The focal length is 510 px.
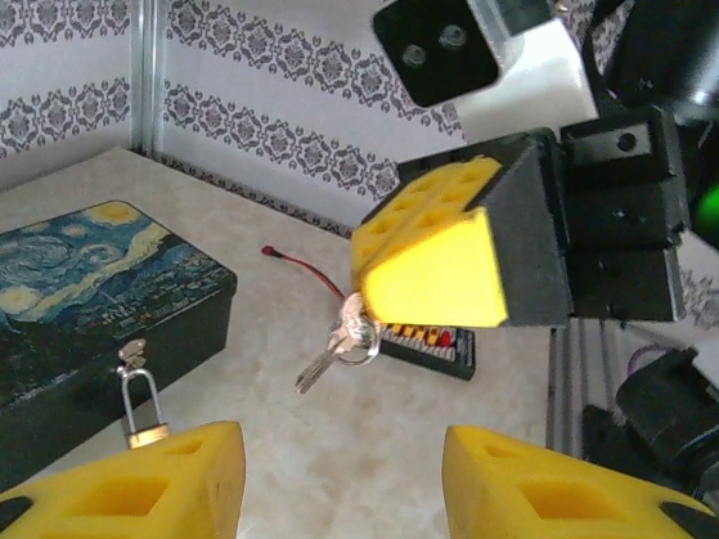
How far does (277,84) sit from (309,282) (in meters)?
0.32

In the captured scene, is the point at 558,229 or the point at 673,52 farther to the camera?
the point at 673,52

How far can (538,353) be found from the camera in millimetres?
626

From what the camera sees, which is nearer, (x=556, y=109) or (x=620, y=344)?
(x=556, y=109)

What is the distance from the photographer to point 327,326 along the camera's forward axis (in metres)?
0.57

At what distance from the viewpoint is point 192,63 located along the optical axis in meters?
0.77

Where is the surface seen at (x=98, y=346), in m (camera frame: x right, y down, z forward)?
(-0.188, 0.056, 0.357)

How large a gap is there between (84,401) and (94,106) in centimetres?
54.3

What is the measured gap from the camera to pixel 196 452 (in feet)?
0.25

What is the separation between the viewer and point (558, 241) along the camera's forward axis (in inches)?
6.94

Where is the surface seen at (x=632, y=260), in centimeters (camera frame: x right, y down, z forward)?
(8.7, -0.3, 16.4)

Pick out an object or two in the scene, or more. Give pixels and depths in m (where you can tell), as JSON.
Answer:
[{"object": "small flat board", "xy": [434, 349], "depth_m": 0.554}, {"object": "padlock", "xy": [149, 435]}, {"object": "key", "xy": [341, 341], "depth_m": 0.138}]

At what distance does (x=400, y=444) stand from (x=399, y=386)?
7.2cm

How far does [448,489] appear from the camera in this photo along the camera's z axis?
0.09 metres

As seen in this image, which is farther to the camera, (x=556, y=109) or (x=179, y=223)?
(x=179, y=223)

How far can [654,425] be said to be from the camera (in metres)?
0.40

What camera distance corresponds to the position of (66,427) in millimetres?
356

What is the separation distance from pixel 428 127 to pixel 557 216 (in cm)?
55.4
